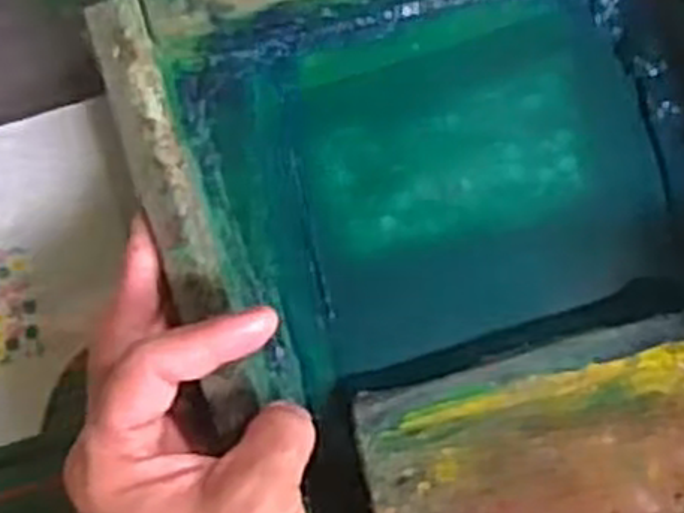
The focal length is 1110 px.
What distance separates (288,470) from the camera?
1.305 ft

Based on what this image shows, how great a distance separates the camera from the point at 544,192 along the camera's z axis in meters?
0.467

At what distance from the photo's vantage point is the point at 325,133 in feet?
1.575

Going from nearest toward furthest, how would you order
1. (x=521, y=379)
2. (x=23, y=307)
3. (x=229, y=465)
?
(x=229, y=465) < (x=521, y=379) < (x=23, y=307)

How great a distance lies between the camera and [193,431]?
45.0cm

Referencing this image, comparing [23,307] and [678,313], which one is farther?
[23,307]

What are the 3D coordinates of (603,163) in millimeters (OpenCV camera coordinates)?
(111, -39, 465)

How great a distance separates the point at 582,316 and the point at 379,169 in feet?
0.350

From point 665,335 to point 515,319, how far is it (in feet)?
0.207

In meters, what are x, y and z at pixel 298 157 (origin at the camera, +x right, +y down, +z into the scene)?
(-0.018, -0.042, 0.481)

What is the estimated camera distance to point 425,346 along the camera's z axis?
0.470 meters

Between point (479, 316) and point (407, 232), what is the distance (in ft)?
0.154

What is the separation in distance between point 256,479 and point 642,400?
0.497ft

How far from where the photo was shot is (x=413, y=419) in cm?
44.1

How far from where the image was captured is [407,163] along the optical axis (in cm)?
47.5

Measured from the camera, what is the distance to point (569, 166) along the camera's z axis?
1.532ft

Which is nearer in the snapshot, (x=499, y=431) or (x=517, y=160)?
(x=499, y=431)

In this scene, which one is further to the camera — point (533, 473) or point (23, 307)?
point (23, 307)

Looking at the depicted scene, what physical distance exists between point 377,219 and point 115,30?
13.0cm

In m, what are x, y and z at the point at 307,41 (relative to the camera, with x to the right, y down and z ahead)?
(-0.014, -0.092, 0.480)

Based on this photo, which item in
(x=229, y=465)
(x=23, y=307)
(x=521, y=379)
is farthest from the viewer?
(x=23, y=307)

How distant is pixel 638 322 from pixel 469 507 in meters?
0.106

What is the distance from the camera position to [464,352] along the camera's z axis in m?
0.461
